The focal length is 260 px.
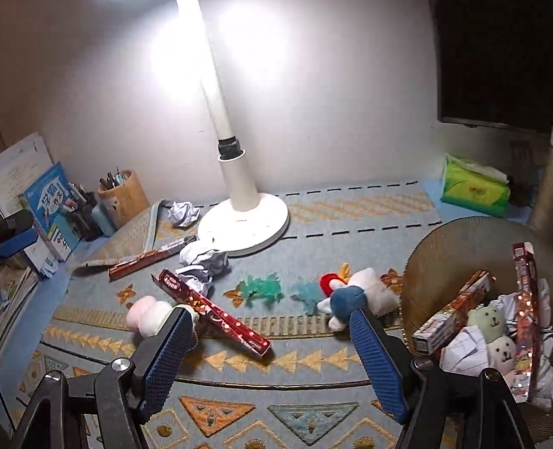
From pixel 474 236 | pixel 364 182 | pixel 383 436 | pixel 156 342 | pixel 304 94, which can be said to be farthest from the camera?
pixel 364 182

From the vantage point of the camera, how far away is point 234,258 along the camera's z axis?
389mm

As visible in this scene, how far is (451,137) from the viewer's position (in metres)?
0.426

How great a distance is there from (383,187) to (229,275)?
32.8cm

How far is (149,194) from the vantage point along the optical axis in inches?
20.89

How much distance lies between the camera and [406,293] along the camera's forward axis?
8.53 inches

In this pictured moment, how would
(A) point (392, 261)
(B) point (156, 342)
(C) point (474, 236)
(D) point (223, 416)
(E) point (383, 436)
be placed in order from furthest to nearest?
(A) point (392, 261) → (C) point (474, 236) → (D) point (223, 416) → (E) point (383, 436) → (B) point (156, 342)

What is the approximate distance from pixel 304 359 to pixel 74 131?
64.5 centimetres

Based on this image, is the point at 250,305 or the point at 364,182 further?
the point at 364,182

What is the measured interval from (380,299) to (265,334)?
0.134 metres

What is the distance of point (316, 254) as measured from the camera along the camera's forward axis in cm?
36.6

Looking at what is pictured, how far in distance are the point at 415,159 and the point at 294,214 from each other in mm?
275

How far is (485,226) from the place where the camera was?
0.251 metres

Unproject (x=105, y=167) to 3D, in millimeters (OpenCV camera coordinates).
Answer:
(-390, -138, 492)

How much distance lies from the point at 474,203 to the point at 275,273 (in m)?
0.368

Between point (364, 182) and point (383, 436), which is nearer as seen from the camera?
point (383, 436)

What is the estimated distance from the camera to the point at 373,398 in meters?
0.195

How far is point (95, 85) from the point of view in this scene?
1.261 feet

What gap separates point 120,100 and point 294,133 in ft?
1.169

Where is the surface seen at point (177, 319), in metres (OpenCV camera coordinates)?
(-0.040, 0.039, 0.096)

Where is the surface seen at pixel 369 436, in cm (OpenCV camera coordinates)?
(8.7, 18.9, 16.6)

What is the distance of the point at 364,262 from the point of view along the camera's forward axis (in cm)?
33.7

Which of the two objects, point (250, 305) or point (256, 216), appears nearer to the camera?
point (250, 305)
